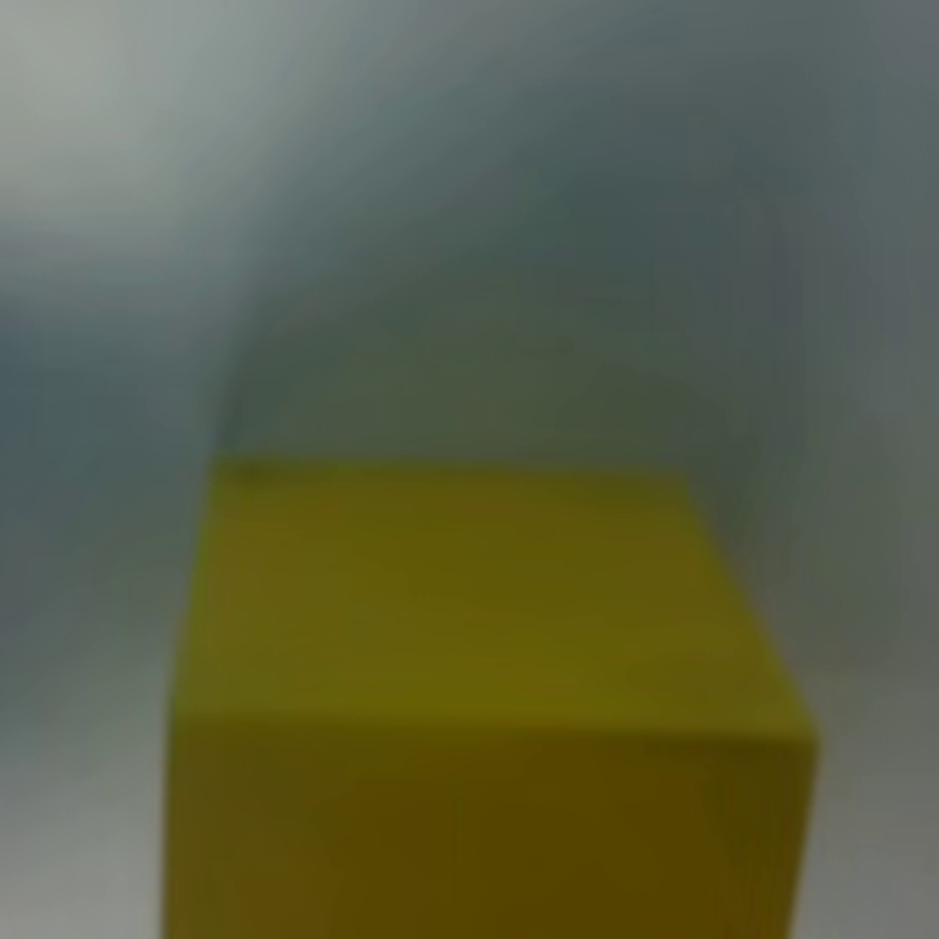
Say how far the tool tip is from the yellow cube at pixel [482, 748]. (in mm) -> ~23 mm
